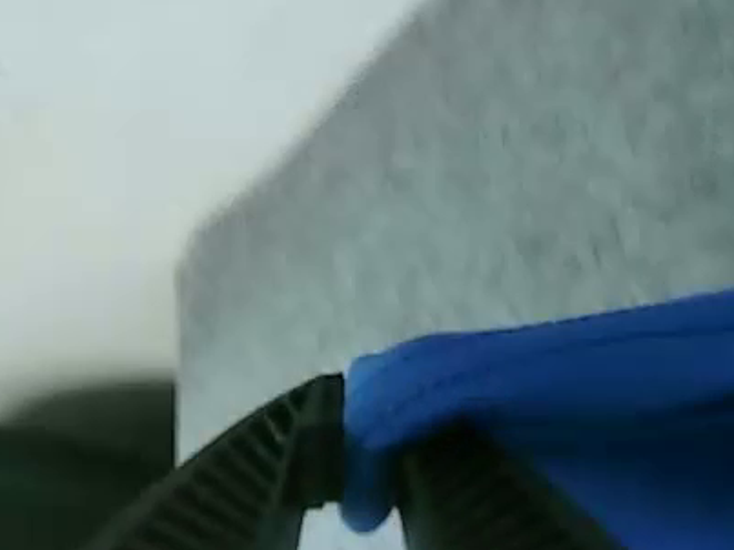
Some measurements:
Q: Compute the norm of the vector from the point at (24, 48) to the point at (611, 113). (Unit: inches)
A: 13.2 in
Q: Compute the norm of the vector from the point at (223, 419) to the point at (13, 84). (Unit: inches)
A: 9.3 in
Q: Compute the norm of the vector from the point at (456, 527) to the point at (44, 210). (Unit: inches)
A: 21.3 in
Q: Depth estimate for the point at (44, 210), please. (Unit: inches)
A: 22.9 in
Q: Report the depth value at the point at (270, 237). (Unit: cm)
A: 53.4 cm
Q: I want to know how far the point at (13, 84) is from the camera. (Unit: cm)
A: 49.3 cm
